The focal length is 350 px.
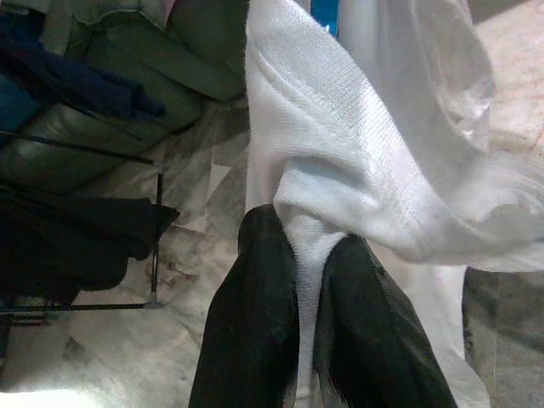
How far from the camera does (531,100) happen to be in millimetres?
717

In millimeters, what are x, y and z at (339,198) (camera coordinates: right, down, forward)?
(14, -1, 72)

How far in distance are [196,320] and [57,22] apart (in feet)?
2.980

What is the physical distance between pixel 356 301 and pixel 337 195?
0.072ft

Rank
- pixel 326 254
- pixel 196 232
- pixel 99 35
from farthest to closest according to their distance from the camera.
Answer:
pixel 196 232 > pixel 99 35 > pixel 326 254

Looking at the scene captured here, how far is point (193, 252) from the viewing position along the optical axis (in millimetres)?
1156

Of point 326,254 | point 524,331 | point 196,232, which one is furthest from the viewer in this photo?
point 196,232

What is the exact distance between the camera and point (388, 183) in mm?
77

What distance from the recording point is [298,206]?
7.1 centimetres

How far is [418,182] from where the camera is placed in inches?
3.38

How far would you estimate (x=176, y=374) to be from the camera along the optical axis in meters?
1.064

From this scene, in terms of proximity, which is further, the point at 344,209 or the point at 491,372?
the point at 491,372

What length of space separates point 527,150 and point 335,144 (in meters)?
0.805

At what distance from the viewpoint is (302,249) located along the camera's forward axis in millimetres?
70

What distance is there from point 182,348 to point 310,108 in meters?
1.148

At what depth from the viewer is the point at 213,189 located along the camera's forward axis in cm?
117.8

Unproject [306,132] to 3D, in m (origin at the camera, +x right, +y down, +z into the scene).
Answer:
(0.007, -0.015, 0.073)

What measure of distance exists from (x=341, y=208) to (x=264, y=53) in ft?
0.130

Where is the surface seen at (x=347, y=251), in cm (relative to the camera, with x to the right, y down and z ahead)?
(1.5, 0.9, 6.8)

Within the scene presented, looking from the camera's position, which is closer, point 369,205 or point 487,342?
point 369,205

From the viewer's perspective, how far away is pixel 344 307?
0.062m

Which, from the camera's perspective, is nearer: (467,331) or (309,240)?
(309,240)
